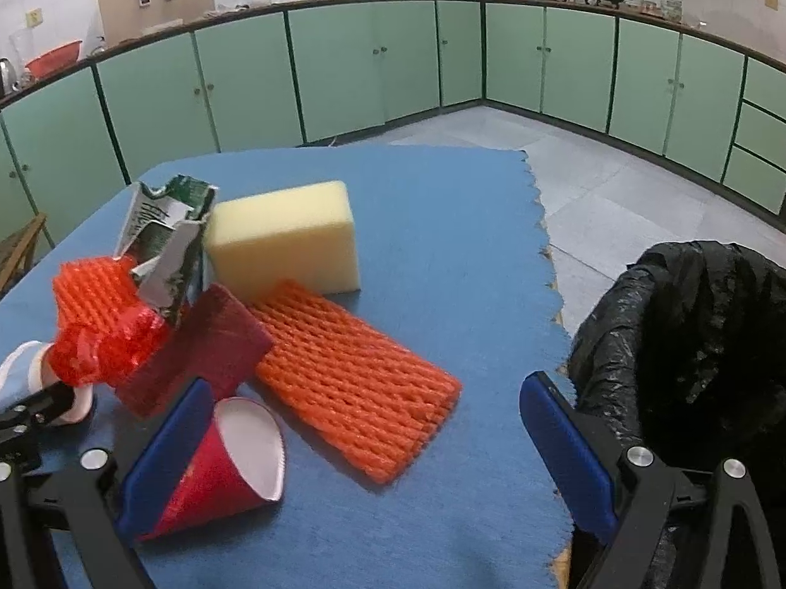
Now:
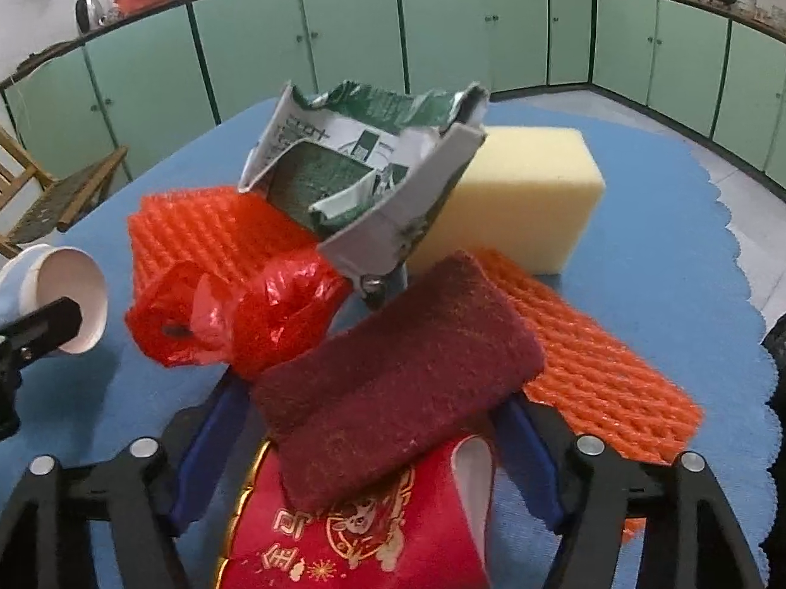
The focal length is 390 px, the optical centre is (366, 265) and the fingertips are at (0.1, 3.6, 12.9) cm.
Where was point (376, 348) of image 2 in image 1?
[180, 351]
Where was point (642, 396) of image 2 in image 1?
[395, 371]
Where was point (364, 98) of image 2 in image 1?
[188, 187]
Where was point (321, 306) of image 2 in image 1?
[156, 333]
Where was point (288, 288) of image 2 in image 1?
[134, 326]
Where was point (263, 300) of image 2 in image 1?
[120, 337]
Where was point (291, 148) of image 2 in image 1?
[145, 226]
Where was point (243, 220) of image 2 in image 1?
[123, 278]
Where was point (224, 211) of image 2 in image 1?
[111, 272]
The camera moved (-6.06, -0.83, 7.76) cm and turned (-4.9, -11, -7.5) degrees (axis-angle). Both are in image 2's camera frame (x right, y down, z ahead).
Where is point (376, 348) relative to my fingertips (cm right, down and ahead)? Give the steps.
Match in image 1: (180, 351)
Lens distortion: too large to triangulate
Depth ≈ 11.0 cm
Right of the camera = (x − centre x) × depth ÷ focal length = (376 − 366) × 11.0 ÷ 390 = 0.3 cm
Down from the camera = (y − centre y) × depth ÷ focal length = (348 − 265) × 11.0 ÷ 390 = 2.3 cm
Offset = (right, down, depth) − fingertips = (0.3, 2.3, 11.0) − (0.1, 3.6, 12.9) = (0.2, -1.3, -1.9) cm
Would the fingertips close on that exact spot? maybe
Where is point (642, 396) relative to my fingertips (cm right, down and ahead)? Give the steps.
Match in image 1: (395, 371)
Lens distortion: too large to triangulate
Depth ≈ 11.7 cm
Right of the camera ≈ 10.8 cm
Down from the camera ≈ 5.1 cm
Offset = (right, down, depth) − fingertips = (10.8, 5.1, 11.7) − (0.1, 3.6, 12.9) = (10.7, 1.5, -1.2) cm
Would the fingertips close on that exact spot? no
